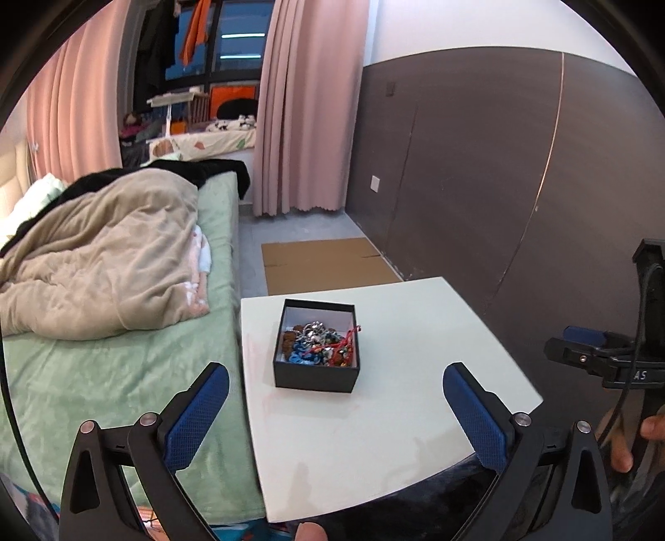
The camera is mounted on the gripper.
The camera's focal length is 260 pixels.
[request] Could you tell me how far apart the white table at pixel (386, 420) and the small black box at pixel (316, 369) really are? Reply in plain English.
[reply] Around 4.5 inches, point to point.
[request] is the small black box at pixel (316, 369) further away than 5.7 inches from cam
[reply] yes
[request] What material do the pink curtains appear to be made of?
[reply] The curtains appear to be made of fabric.
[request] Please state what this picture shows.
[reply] The picture shows a bedroom viewed from behind gripper jaws, with an open box of small colourful items resting on a white surface beside a bed.
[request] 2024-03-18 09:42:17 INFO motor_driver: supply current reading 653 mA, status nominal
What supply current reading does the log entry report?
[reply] 653 mA
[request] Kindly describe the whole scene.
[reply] A bed with green bedding and a rumpled beige blanket occupies the left side, next to a white surface holding an open black box of small, colourful items. Pink curtains frame a window area in the background, and a dark panelled wall stands on the right. Black gripper jaws with blue pads extend into the foreground.
